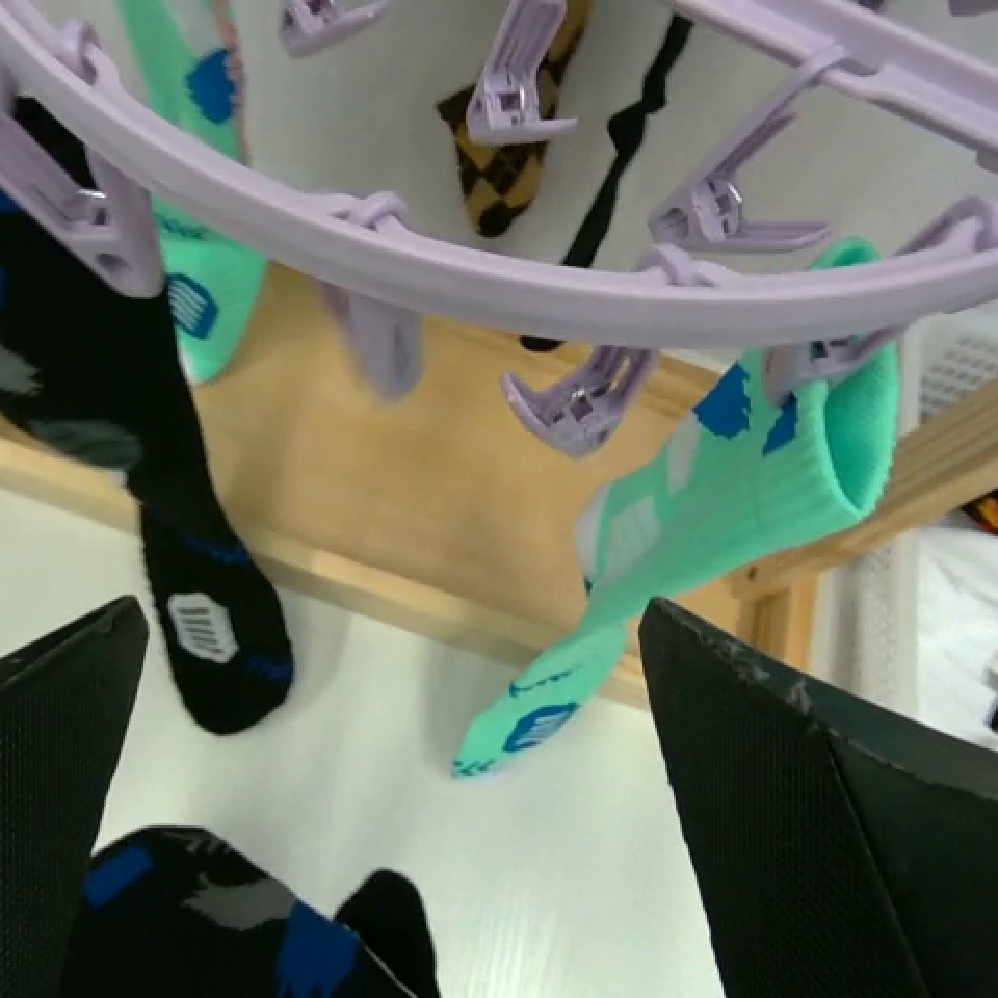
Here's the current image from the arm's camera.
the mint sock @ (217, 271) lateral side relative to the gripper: Left.
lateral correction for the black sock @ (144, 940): Left: 7.6 cm.
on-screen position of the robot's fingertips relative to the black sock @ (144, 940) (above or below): Above.
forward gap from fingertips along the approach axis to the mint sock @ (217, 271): 37.5 cm.
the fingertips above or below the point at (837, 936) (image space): Above.
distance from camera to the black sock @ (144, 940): 24.2 cm.
